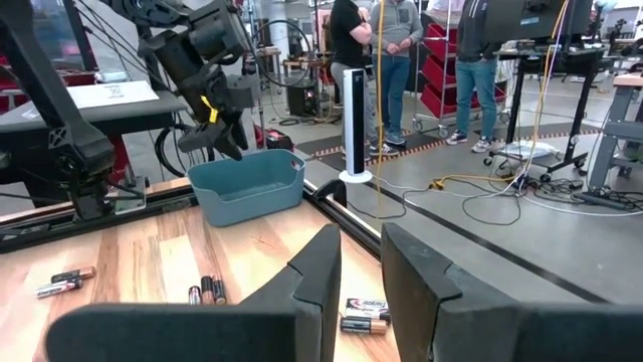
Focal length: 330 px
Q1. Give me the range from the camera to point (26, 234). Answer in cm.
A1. The depth is 52.8 centimeters.

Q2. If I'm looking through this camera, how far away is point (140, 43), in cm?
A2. Maybe 44.8 centimeters.

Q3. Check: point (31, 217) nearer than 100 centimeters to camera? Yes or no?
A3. yes

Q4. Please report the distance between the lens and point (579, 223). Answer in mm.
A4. Its depth is about 2052 millimeters.

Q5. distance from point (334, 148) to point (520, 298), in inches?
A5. roughly 97.7 inches

